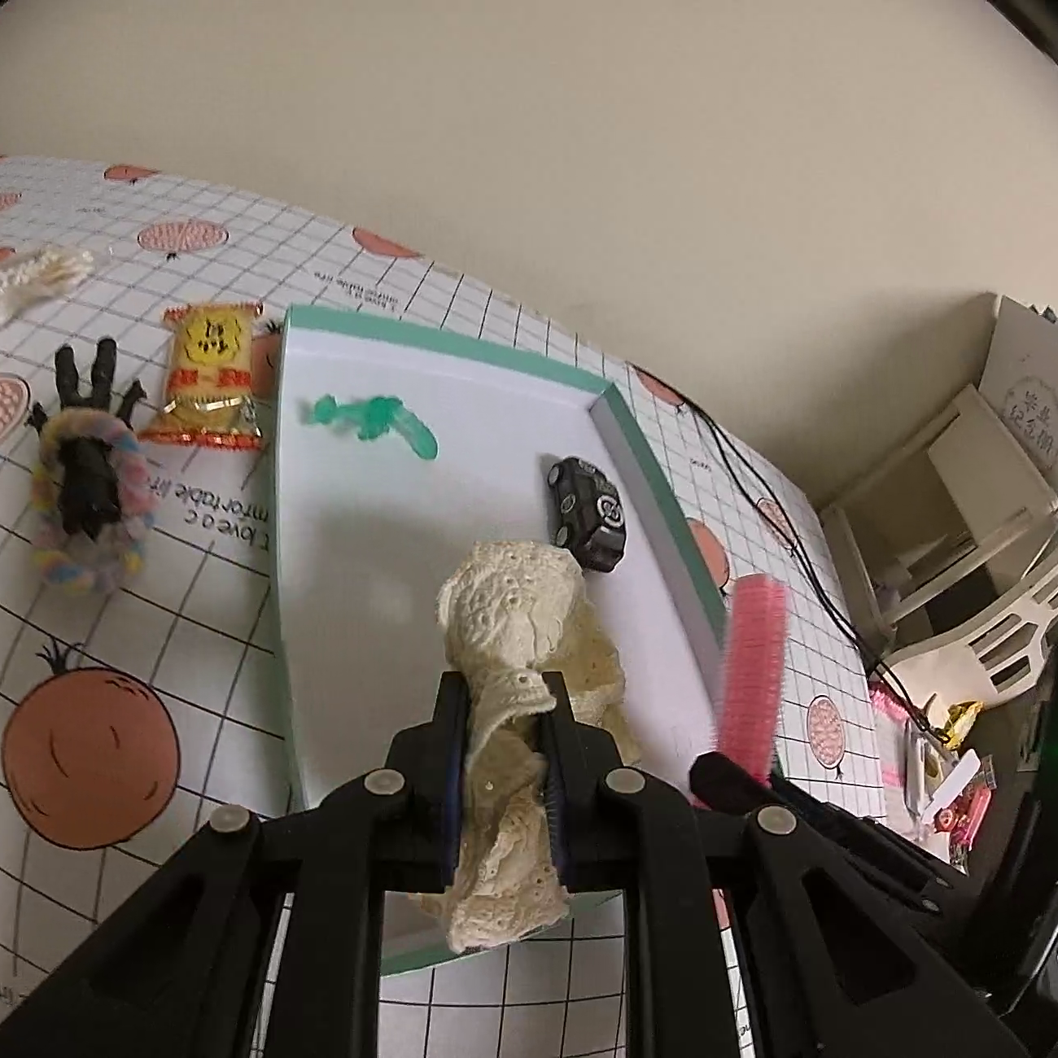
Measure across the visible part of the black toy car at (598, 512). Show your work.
Actual size ~ 3.5 cm
Edges: (557, 517), (623, 510)
Size in pixels = sqrt((623 - 557)**2 + (517 - 510)**2) = 66 px
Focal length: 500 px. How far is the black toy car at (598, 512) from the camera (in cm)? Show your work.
Depth = focal length * actual size / size in pixels = 500 * 3.5 / 66 = 26.5 cm
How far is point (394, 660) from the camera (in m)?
0.187
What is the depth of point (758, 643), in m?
0.174
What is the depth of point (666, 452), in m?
0.391
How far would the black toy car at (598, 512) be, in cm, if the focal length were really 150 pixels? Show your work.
Depth = focal length * actual size / size in pixels = 150 * 3.5 / 66 = 8.0 cm
